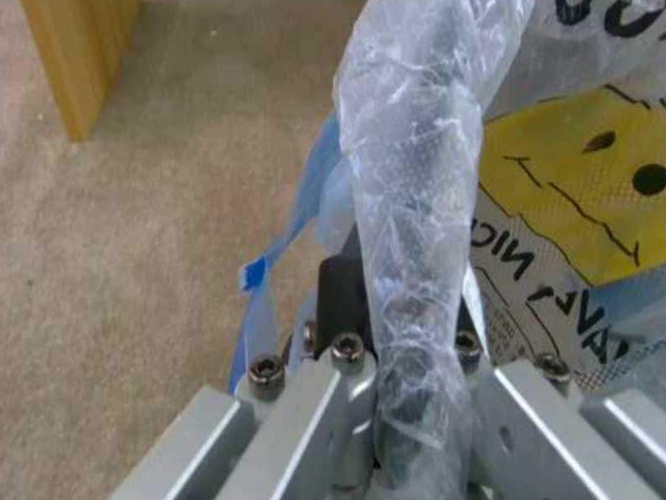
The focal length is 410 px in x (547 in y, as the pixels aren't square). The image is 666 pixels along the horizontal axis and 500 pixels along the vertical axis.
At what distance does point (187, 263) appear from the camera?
0.531m

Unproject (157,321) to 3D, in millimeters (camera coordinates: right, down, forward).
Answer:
(-206, 63, 484)

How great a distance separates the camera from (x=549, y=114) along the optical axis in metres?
0.179

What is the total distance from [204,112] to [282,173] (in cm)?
17.8

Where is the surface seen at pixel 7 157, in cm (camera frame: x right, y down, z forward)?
(-47.7, -10.2, 60.3)

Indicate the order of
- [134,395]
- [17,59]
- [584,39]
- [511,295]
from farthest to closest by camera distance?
[17,59], [134,395], [511,295], [584,39]

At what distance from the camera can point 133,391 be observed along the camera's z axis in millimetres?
439

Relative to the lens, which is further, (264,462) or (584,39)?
(584,39)

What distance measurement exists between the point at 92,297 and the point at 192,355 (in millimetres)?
140

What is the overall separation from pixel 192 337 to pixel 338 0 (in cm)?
74.1

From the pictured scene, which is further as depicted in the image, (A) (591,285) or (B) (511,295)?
(B) (511,295)

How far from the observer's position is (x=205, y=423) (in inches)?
3.11

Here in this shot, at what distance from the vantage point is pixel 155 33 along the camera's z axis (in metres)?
0.819

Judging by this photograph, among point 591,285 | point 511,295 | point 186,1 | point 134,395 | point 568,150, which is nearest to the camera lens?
point 568,150

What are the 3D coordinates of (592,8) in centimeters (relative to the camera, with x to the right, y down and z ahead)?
(9.3, -6.5, 14.3)

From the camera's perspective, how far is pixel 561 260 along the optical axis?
22.7 centimetres

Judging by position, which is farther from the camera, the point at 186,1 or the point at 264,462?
the point at 186,1

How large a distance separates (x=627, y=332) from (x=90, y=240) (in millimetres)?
575

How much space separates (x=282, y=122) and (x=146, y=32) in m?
0.347

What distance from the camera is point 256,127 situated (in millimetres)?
689

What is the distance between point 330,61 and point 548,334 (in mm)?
671

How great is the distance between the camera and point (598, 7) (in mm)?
143

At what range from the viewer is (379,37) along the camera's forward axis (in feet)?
0.359
